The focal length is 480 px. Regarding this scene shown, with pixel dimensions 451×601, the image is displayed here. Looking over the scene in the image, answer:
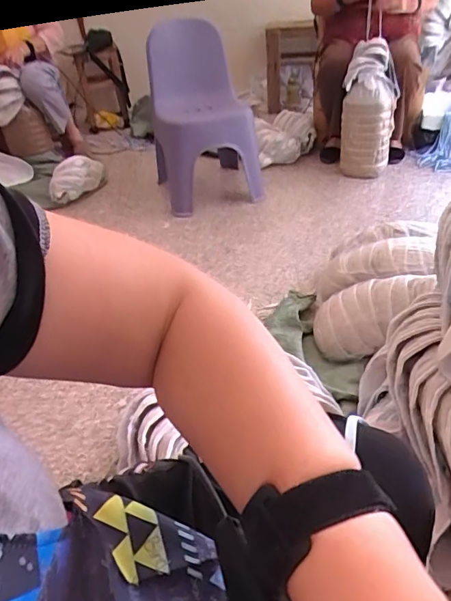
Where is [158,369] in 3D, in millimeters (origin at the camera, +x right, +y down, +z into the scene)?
(-40, 42, 288)

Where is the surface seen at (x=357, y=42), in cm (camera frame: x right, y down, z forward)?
(36.1, -70.7, 130.6)

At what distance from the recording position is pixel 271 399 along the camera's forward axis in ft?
0.787

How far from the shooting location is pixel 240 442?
243 millimetres

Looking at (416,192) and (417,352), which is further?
(416,192)

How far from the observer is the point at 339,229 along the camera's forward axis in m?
1.488

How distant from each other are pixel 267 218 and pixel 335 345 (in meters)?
0.626

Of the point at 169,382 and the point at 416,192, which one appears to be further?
the point at 416,192

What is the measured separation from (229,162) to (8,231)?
1.692 meters

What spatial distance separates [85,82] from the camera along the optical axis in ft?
6.940

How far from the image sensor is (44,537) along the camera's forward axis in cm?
20.4

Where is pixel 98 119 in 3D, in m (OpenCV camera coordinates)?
(-0.581, -0.828, 2.190)

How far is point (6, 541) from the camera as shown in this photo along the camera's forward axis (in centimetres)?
18.6

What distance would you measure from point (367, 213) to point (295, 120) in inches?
17.06

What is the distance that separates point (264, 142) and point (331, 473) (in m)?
1.623

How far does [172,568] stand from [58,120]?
1906mm

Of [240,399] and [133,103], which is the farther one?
[133,103]

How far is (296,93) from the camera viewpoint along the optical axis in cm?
193.0

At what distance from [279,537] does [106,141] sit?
7.153 ft

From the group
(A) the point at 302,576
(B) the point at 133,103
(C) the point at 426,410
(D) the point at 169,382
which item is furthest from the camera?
(B) the point at 133,103

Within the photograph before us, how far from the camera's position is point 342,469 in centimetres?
22.5

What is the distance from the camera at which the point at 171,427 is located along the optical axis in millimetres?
820

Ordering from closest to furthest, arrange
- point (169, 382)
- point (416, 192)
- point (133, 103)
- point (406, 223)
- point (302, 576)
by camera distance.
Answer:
point (302, 576) → point (169, 382) → point (406, 223) → point (416, 192) → point (133, 103)
